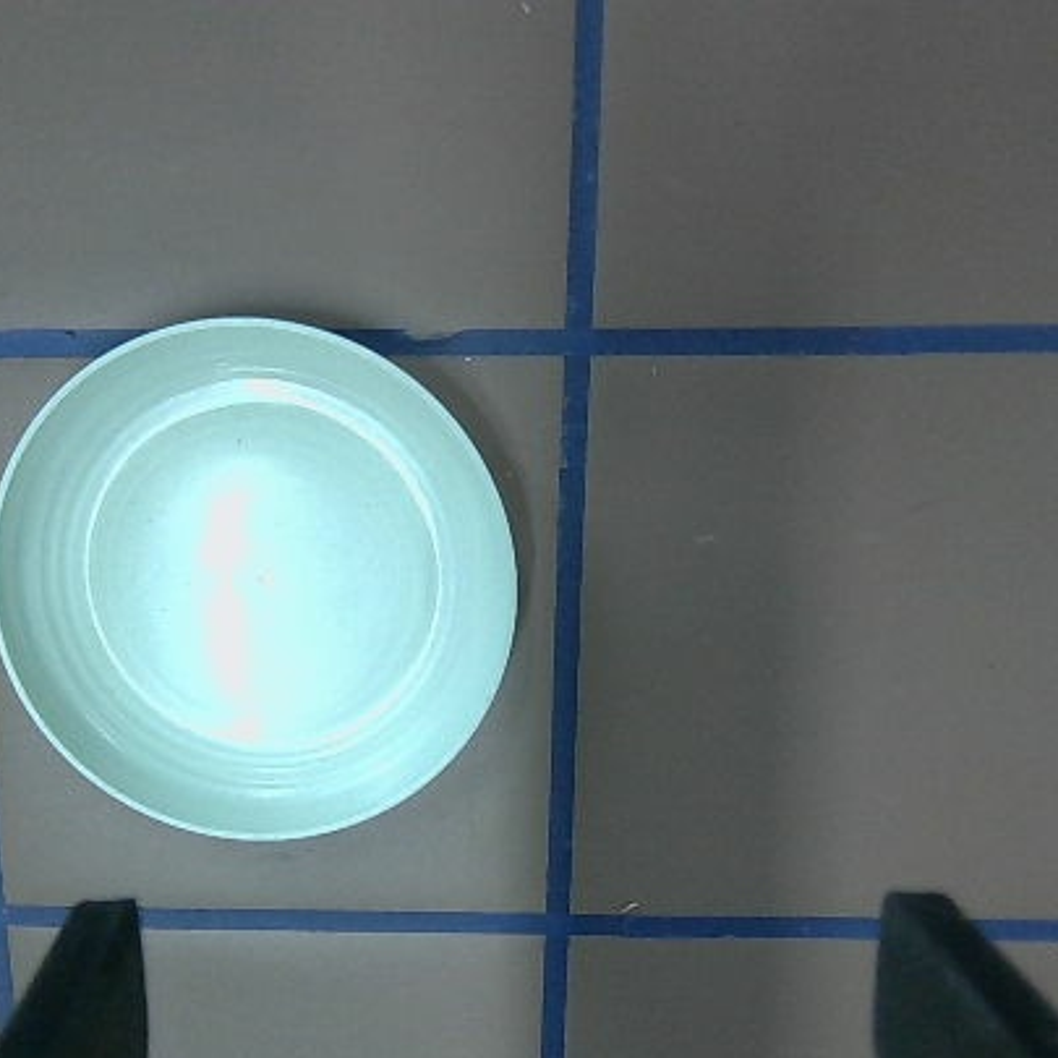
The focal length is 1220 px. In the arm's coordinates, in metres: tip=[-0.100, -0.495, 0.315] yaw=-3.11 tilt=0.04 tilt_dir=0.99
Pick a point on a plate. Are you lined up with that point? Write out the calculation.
Plate: pixel (252, 555)
Spot straight below the gripper: (490, 531)
Gap right in the image ≈ -0.091 m
Gap up in the image ≈ -0.009 m
Image right, in the arm's axes = (cos(yaw), sin(yaw)) = (cos(-3.11), sin(-3.11)) = (-1.000, -0.032)
Image up, in the arm's axes = (-sin(yaw), cos(yaw)) = (0.032, -1.000)
Move = gap right · image right + gap up · image up = -0.091 · (-1.000, -0.032) + (-0.009) · (0.032, -1.000) = (0.091, 0.012) m
Goal = tip + move = (-0.100, -0.495) + (0.091, 0.012) = (-0.009, -0.483) m
Distance to move = √(0.091² + 0.012²) = 0.092 m
Lined up (within 0.02 m)? 0.092 ≥ 0.02, so no
